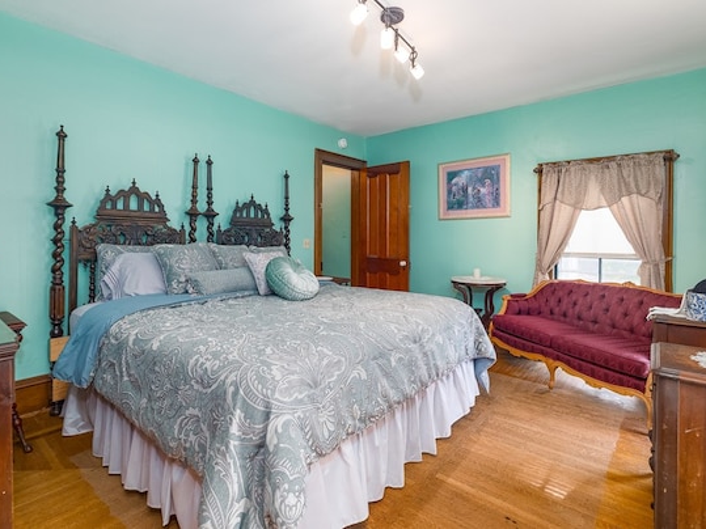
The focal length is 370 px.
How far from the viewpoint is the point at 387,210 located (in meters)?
4.97

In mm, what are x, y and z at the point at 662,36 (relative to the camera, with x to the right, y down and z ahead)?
(2230, -1653, 2781)

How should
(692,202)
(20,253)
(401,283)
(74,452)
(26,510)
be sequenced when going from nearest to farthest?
(26,510)
(74,452)
(20,253)
(692,202)
(401,283)

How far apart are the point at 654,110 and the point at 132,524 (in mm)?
4836

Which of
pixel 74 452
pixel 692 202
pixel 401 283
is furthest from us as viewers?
pixel 401 283

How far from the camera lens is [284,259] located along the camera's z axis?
2748 millimetres

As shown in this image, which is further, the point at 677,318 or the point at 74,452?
the point at 74,452

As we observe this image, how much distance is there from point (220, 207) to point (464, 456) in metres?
2.93

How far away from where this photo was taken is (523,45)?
287 centimetres

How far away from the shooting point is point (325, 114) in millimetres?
4354

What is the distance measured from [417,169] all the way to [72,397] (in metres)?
4.28

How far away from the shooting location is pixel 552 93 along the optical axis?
151 inches

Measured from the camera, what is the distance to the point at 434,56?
3017 mm

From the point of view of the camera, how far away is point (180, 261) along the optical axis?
2678mm

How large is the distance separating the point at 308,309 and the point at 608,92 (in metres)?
3.64

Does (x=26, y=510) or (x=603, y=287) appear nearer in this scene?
(x=26, y=510)

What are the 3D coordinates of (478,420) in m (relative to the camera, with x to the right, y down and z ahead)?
(0.85, 1.06, 2.57)

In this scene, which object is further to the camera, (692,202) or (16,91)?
(692,202)

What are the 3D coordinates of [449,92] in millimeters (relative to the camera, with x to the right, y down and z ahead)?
(958, -1714, 3753)

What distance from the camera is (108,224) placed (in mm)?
2805

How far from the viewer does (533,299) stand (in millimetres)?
3784

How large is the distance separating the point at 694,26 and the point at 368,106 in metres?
2.64

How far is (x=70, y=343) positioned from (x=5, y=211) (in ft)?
3.56
